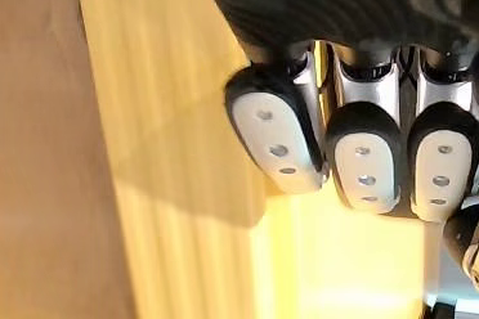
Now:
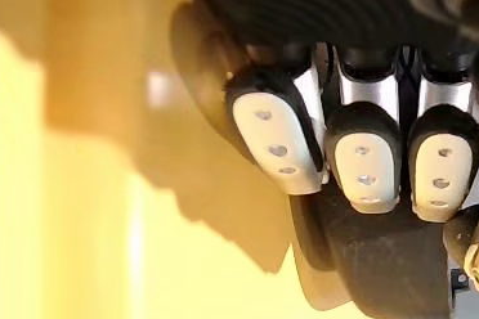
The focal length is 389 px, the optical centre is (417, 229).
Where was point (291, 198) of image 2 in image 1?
hidden
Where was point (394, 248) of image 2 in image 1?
hidden
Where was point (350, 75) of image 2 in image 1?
on the gripper
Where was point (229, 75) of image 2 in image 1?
on the gripper
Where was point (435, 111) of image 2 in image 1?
on the gripper
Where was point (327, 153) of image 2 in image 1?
on the gripper
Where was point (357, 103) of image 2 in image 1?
on the gripper
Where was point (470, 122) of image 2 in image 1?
on the gripper
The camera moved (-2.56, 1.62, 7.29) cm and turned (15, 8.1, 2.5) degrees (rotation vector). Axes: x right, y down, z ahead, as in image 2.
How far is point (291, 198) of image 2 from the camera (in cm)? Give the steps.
Same point in image 1: hidden, so can't triangulate
Estimated depth: about 13.3 cm
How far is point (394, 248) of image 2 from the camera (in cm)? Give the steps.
Same point in image 1: hidden, so can't triangulate
Estimated depth: about 14.5 cm
